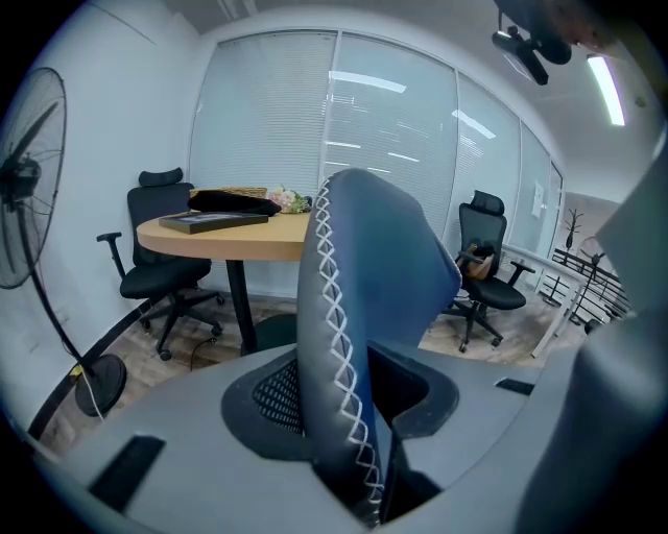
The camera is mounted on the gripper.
Q1. Give an estimate of the distance between the surface at [221, 281] and the surface at [279, 142]. Answer in millimetres.
A1. 1155

Q2. Distance of the surface at [460, 252] from camera < 2000 mm? Write 1 for yes and 0 for no.
A2. 1

Q3. Distance of the surface at [394, 137] from the lens? Answer in millimetres.
A3. 888

Q4. Of the two, the surface at [245, 217] and the surface at [359, 405], which is closest to the camera?
A4. surface at [359, 405]

Q5. Does the surface at [279, 142] or the surface at [435, 292] sit farther from the camera?
A5. surface at [279, 142]

Q6. How far does the camera sit from the surface at [221, 281]? Answer in millimetres.
A6. 1152

